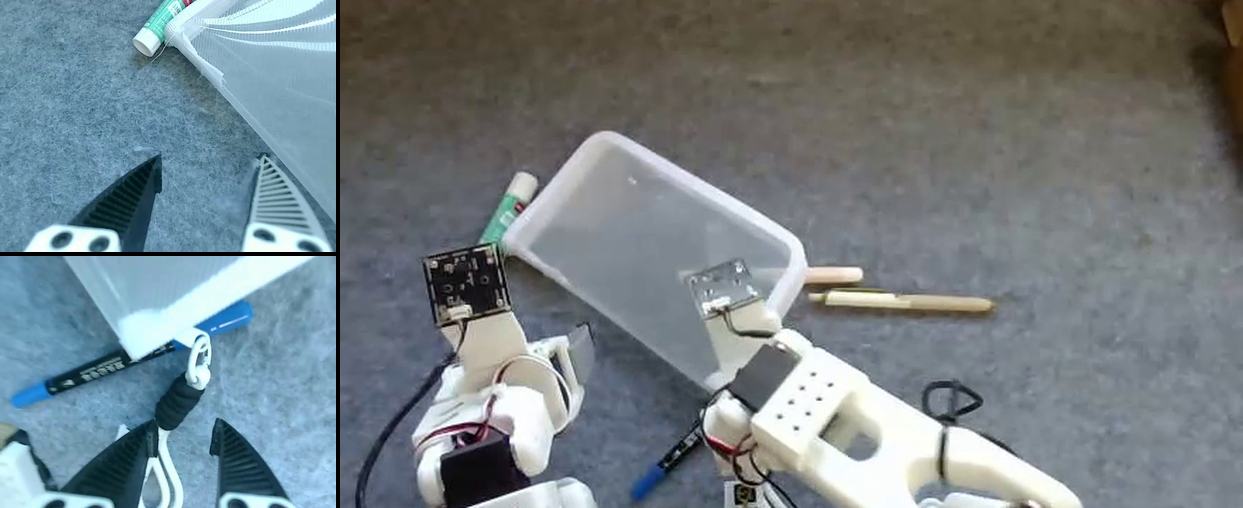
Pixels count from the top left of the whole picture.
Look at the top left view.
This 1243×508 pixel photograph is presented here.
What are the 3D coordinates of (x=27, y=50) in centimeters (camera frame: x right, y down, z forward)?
(-12.7, -6.6, 21.9)

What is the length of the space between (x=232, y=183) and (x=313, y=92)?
95 millimetres

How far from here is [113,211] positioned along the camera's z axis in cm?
9.2

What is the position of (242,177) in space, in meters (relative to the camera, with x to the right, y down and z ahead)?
(0.057, 0.041, 0.178)

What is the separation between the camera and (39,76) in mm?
210

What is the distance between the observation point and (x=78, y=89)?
0.670ft

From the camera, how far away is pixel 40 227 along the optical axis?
173 mm

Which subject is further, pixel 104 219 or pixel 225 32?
pixel 225 32

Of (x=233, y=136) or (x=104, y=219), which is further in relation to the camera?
(x=233, y=136)

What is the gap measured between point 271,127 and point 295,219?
107mm

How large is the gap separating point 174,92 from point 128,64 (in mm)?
49

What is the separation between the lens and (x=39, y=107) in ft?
0.66

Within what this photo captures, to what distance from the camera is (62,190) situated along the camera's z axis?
0.591ft

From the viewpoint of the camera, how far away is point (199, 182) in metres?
0.18

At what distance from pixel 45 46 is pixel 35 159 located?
0.10m

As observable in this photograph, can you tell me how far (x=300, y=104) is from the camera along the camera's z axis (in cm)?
18.5

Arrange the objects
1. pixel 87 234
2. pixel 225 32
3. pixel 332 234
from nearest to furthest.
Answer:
pixel 87 234
pixel 332 234
pixel 225 32

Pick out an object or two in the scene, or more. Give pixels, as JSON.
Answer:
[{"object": "green glue stick", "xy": [160, 23]}]
